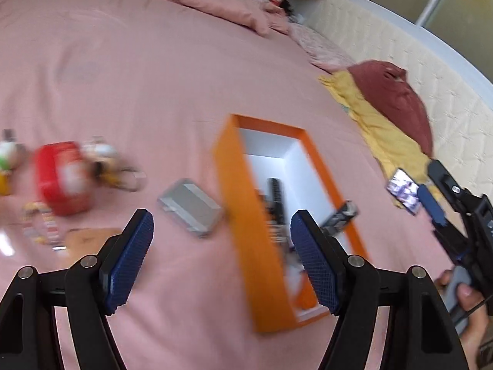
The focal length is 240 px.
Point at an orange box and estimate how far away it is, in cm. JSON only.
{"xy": [237, 202], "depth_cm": 24.5}
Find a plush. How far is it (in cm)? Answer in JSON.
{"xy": [102, 154], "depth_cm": 20.6}
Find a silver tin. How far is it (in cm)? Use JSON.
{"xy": [188, 212], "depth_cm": 21.9}
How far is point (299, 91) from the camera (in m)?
0.655
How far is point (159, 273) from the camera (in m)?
0.183
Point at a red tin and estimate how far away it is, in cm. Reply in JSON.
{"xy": [61, 177], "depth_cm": 15.2}
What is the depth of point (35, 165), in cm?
15.1
